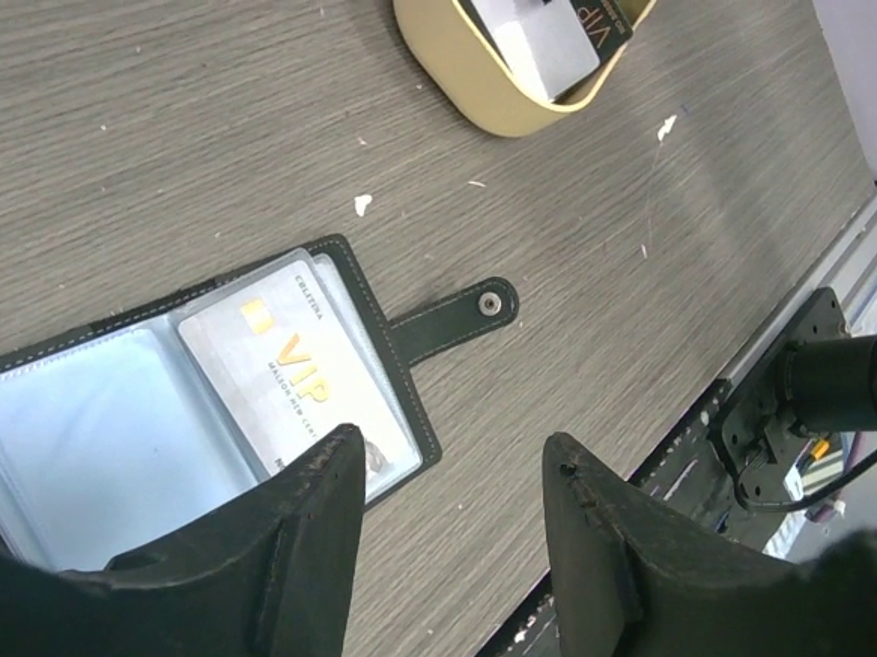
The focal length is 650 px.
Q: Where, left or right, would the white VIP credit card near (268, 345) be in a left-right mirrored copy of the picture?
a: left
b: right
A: b
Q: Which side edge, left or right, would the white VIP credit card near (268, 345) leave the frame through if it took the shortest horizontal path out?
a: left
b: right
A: a
